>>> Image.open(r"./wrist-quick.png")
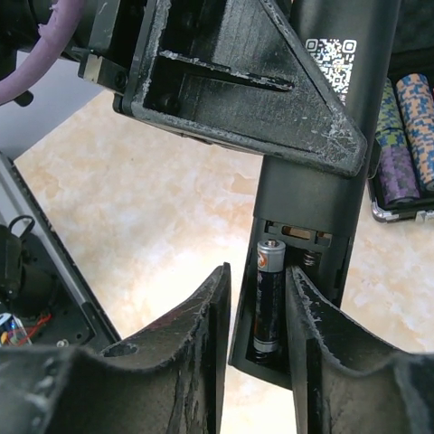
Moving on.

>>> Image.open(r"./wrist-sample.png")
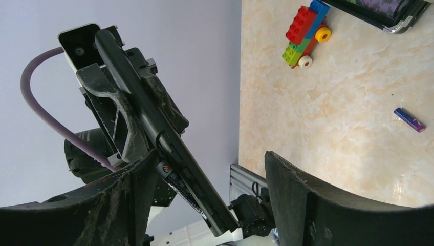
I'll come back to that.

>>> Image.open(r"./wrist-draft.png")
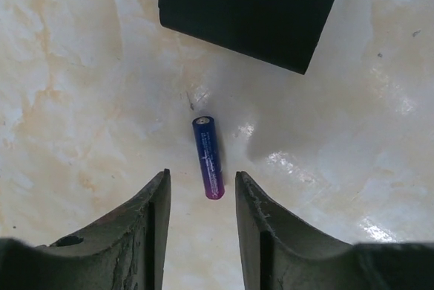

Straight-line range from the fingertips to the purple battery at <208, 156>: 1.1 centimetres.
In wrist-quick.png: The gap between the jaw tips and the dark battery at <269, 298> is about 1.1 centimetres.
